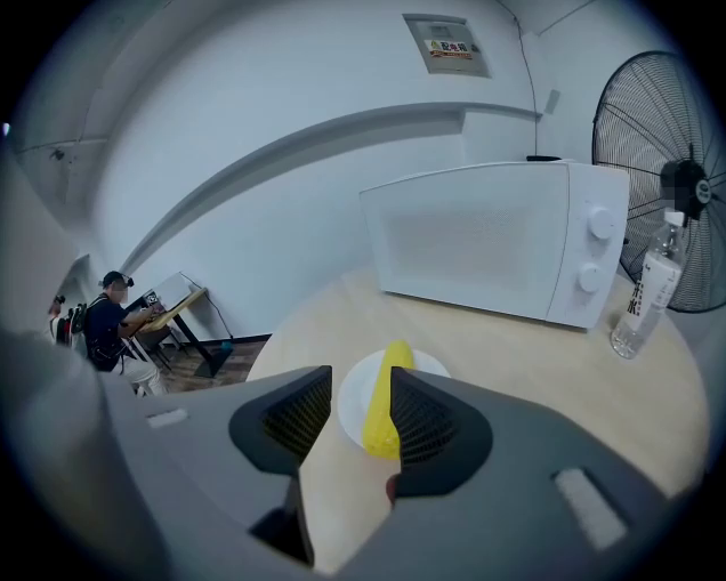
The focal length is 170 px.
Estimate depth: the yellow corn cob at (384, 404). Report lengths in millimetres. 170 mm
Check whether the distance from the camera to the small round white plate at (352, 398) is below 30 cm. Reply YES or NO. YES
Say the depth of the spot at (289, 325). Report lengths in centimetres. 43.5 cm
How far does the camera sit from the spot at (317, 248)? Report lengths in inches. 46.9 in
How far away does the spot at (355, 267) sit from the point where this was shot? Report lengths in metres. 1.245 m
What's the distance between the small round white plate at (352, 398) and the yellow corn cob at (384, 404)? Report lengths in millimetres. 66 mm
